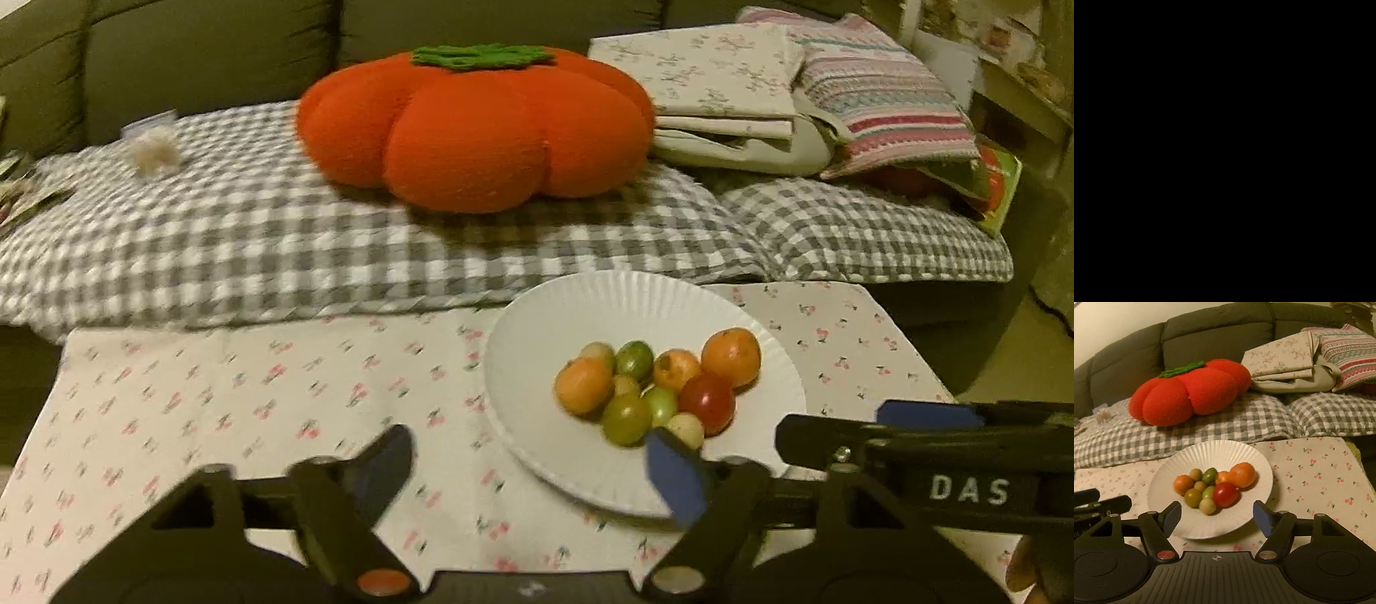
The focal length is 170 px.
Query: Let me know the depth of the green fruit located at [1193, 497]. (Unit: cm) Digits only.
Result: 26.0
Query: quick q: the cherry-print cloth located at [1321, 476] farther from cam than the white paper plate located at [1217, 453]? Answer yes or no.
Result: no
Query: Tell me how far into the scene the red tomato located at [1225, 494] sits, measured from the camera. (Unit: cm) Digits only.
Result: 24.5
